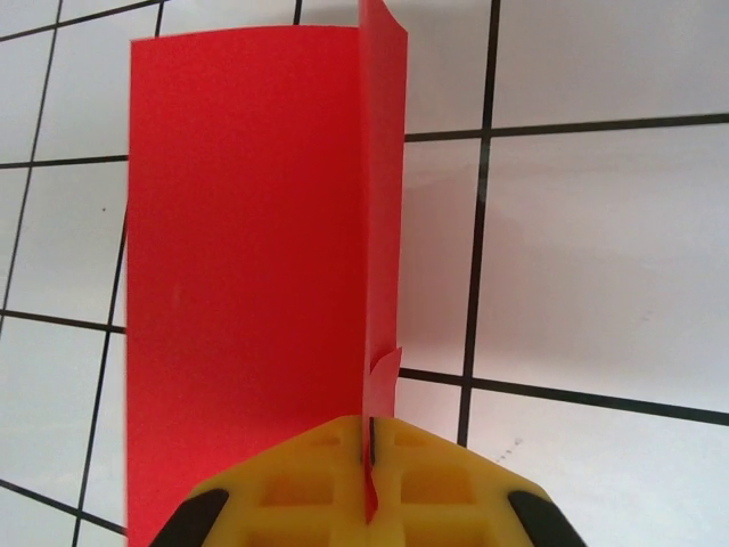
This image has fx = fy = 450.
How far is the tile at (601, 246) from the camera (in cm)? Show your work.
Real span ≈ 9.4 cm
Opposite edges: (601, 133), (601, 393)
Span in the image = 393 − 133 = 260 px
Depth = focal length × real span ÷ span in the image = 450 × 9.4 ÷ 260 = 16.3 cm
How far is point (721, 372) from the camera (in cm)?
14.3
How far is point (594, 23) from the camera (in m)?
0.17
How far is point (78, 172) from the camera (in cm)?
28.2
